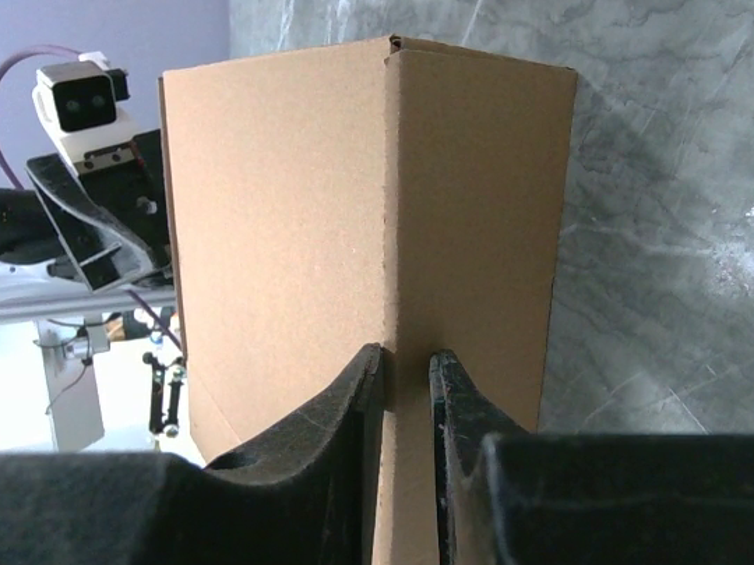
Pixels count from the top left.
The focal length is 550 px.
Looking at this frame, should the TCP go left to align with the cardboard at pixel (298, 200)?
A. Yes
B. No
A.
